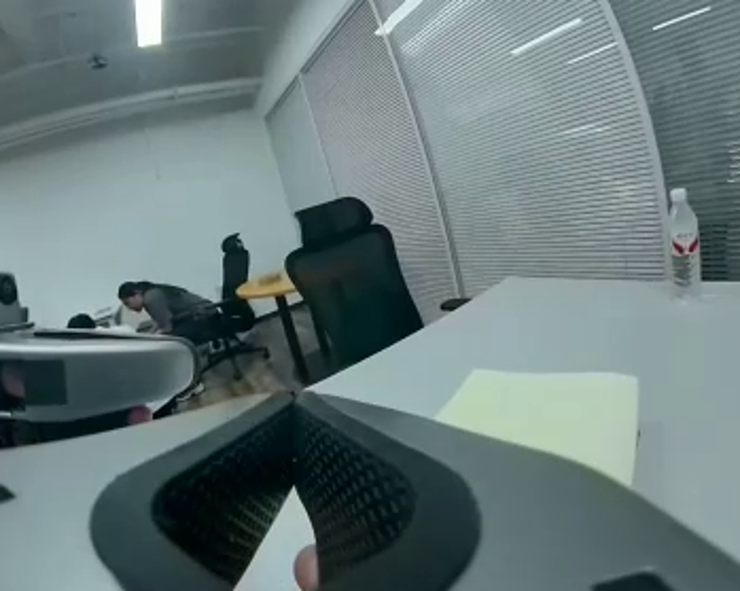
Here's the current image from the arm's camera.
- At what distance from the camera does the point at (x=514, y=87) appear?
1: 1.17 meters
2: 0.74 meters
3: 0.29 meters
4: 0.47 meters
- 1
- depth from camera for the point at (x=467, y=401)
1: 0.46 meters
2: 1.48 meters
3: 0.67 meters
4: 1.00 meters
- 1
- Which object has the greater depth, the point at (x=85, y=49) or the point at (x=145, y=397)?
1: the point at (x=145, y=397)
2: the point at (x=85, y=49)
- 2
